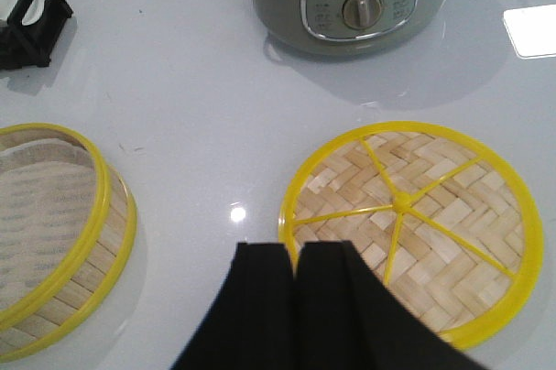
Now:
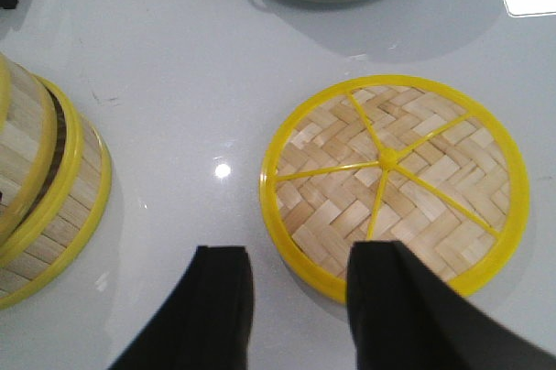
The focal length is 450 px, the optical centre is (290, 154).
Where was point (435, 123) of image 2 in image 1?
[446, 167]
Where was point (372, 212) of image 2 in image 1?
[388, 254]
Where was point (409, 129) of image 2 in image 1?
[422, 173]
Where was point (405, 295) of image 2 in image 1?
on the gripper
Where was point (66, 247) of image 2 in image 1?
[93, 292]
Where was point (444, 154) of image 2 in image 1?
[457, 197]
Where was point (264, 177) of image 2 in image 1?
[282, 221]
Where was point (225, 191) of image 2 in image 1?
[244, 235]
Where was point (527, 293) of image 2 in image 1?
[546, 335]
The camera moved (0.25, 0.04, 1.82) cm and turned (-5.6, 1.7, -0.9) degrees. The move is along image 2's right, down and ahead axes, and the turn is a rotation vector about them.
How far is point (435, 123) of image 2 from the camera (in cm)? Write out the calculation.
In image 1: (446, 167)
Lens distortion: small
Without the rotation = (446, 167) rotated by (5.6, -1.7, 0.9) degrees = (432, 125)
Shift in x = 432 - 435 = -3 px, too small to triangulate
Estimated depth: about 38.8 cm
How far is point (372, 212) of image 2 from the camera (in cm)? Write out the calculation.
In image 1: (388, 254)
Lens distortion: small
Without the rotation = (388, 254) rotated by (5.6, -1.7, 0.9) degrees = (371, 210)
Shift in y = 210 - 212 = -2 px, too small to triangulate
Estimated depth: about 34.9 cm
